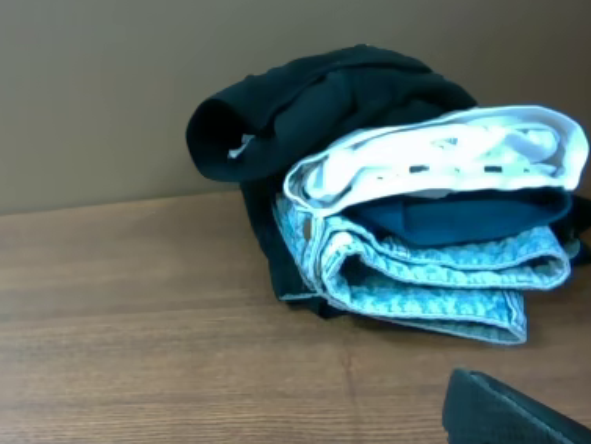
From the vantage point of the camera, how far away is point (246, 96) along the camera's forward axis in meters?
0.455

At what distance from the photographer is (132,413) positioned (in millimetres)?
324

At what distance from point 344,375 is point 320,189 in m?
0.134

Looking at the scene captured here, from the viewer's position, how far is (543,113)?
402 millimetres

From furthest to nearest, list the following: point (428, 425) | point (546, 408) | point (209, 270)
1. point (209, 270)
2. point (428, 425)
3. point (546, 408)

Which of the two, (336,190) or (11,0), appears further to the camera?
(11,0)

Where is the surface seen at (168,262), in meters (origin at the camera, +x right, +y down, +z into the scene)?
(-0.124, 0.040, 0.484)

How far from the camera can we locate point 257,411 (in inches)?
12.78

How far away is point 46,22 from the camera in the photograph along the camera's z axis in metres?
0.498

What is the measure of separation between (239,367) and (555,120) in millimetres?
291

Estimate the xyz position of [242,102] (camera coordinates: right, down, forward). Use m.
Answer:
(-0.048, -0.107, 0.452)

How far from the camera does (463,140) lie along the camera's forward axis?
38.0 cm

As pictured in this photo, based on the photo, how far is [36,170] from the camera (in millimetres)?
579

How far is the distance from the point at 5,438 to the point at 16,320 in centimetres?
13.1

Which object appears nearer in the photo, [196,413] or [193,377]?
[196,413]

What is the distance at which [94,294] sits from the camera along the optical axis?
44.4 cm

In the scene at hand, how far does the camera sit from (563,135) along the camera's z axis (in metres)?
0.403

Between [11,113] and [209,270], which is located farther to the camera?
[11,113]

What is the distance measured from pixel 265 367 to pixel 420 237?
141mm

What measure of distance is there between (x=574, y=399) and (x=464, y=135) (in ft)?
0.586

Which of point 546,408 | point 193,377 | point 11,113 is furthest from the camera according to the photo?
point 11,113

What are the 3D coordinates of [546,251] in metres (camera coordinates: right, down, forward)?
(0.161, 0.019, 0.363)

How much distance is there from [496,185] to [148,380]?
0.273 metres
